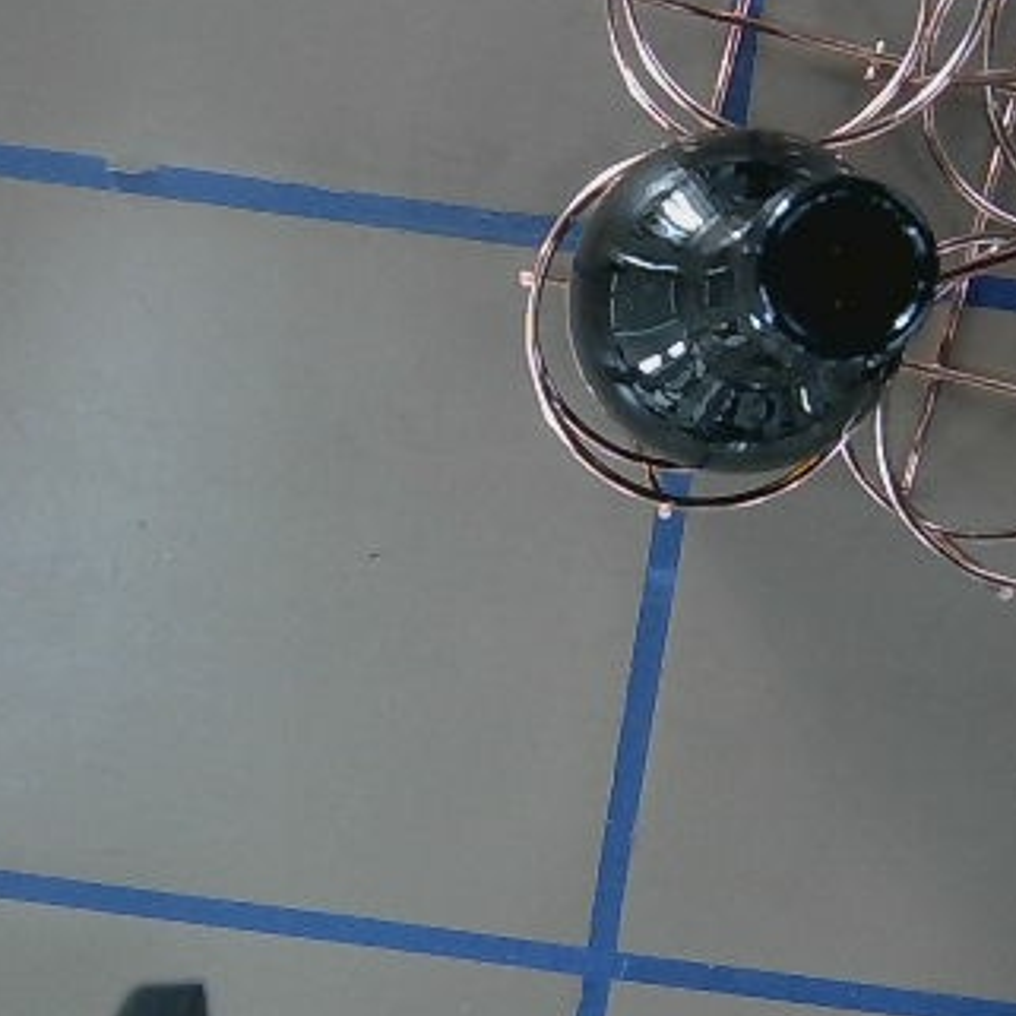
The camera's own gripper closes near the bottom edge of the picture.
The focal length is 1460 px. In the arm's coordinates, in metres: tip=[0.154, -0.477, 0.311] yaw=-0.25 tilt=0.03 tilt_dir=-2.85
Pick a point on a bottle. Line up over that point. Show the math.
Bottle: at (754, 276)
Going straight down, the gripper lands at: (600, 543)
Offset right in the picture ≈ 0.018 m
Offset up in the picture ≈ 0.080 m
Picture right, in the arm's axes = (cos(yaw), sin(yaw)) = (cos(-0.25), sin(-0.25)) = (0.969, -0.247)
Picture up, in the arm's axes = (-sin(yaw), cos(yaw)) = (0.247, 0.969)
Move = offset right * picture right + offset up * picture up = 0.018 * (0.969, -0.247) + 0.080 * (0.247, 0.969) = (0.037, 0.073) m
Target = tip + move = (0.154, -0.477) + (0.037, 0.073) = (0.191, -0.404) m
Length of the move = sqrt(0.037^2 + 0.073^2) = 0.082 m
Lined up before the move (within 0.02 m)? 0.082 >= 0.02, so no
